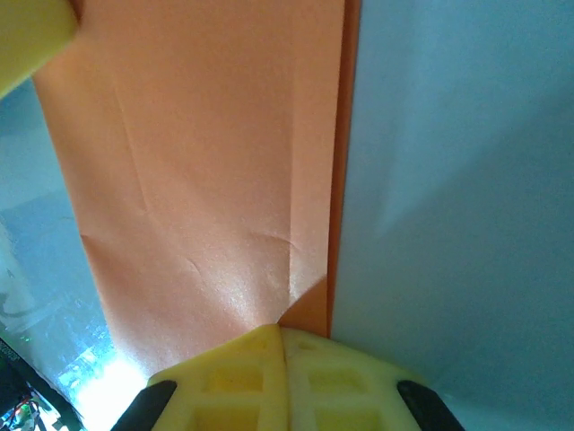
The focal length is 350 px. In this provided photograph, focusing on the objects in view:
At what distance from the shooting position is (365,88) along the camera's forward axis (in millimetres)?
56

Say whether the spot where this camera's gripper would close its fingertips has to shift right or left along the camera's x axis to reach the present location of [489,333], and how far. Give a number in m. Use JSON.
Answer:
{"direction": "right", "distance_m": 0.035}

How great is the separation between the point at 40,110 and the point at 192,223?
0.07 m

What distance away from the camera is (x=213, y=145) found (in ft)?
0.26

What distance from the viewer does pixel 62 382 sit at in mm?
303

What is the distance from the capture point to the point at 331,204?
6.9 cm

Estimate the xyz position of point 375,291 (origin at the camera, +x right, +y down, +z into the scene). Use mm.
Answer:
(18, 15, 72)

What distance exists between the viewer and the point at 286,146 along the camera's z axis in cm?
6.9

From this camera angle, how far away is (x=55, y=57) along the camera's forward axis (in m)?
0.10

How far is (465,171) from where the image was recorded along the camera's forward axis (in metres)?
0.05

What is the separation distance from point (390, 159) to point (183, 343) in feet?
0.35

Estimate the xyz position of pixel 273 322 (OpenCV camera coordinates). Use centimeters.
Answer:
(-0.3, 2.8, 9.2)

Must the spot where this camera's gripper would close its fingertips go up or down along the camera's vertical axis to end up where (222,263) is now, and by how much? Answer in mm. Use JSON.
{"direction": "up", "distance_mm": 21}

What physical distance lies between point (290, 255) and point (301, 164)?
0.02 meters

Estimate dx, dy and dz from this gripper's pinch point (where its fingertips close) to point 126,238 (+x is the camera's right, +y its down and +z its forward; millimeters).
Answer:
(-55, -26, 24)

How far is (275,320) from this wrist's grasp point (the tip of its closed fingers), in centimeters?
0.8

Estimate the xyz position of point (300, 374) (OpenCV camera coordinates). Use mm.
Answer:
(3, 30, 66)

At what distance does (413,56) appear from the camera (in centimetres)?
5.0

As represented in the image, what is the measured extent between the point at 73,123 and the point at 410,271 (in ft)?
0.34

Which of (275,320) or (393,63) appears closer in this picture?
(393,63)

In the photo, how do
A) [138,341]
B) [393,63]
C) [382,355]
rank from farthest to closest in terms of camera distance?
[138,341] > [382,355] > [393,63]

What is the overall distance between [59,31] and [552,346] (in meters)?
0.12

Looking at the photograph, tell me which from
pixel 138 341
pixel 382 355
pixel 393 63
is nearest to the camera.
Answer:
pixel 393 63

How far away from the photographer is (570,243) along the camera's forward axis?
0.05 metres

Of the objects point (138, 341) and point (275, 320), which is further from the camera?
point (138, 341)

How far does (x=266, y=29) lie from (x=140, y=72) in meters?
0.04

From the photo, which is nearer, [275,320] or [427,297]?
[427,297]
